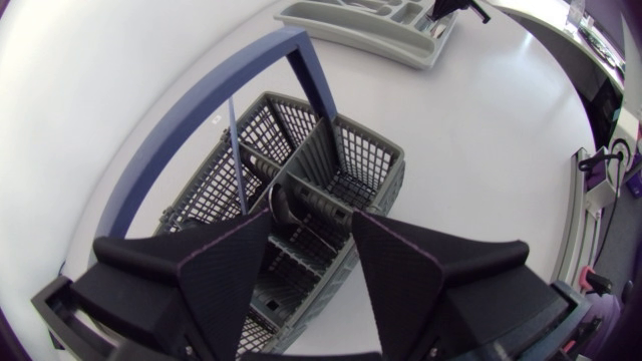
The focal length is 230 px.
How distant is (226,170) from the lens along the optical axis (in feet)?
0.722

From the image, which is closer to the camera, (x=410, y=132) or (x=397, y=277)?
(x=397, y=277)

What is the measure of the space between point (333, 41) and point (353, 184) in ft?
1.025

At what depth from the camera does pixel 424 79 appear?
33.4 centimetres

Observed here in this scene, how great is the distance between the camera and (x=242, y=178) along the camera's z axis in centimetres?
21.9

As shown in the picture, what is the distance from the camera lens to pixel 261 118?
0.232 m

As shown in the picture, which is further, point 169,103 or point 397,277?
point 169,103

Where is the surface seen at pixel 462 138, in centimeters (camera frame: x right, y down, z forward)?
(21.7, -3.5, 27.3)

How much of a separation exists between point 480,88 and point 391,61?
0.569ft

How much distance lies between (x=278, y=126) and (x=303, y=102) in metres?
0.068

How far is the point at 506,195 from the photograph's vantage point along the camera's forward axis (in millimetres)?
222

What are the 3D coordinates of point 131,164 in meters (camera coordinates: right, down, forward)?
(-0.075, 0.001, 0.074)

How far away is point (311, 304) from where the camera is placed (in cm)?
12.9

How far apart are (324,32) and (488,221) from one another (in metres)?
0.430

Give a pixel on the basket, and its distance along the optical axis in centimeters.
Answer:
[365, 164], 22.5 centimeters

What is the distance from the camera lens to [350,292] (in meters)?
0.223

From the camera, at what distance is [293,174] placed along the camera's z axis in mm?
185

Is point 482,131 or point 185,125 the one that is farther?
point 482,131
